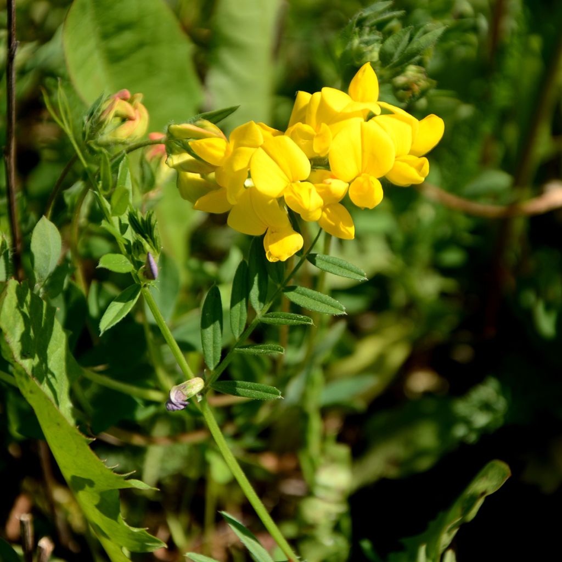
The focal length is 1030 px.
(1) What's the slender green stem at 258,316's width (cm)? Number only.
Solution: 0.1
(2) Width of the pointed leaflet at 211,327 please. Report lengths in cm. Number only.
Solution: 0.4
(3) What is the length of the slender green stem at 258,316 at its widest or tallest, whichever is longer (cm)? Number only.
Solution: 3.4
(4) Width across the yellow flower at 361,160, please. Report lengths in cm. Number only.
Solution: 1.1
(5) The yellow flower cluster at 304,163 — how long is it (cm)? Number only.
Solution: 4.5
